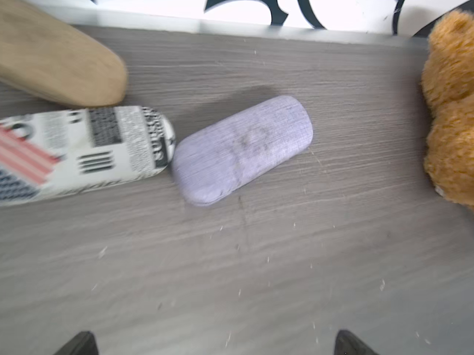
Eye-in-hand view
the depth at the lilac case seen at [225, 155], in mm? About 218 mm from the camera.
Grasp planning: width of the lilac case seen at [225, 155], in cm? Close to 5.7 cm.
